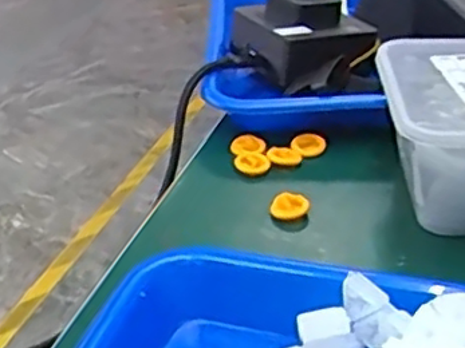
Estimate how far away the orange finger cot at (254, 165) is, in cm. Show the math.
Endpoints: (233, 161), (270, 168)
Real span ≈ 2.2 cm
Span in the image = √((270 − 233)² + (168 − 161)²) = 38 px
Focal length ≈ 790 px
Depth = focal length × real span / span in the image = 790 × 2.2 / 38 = 45.7 cm
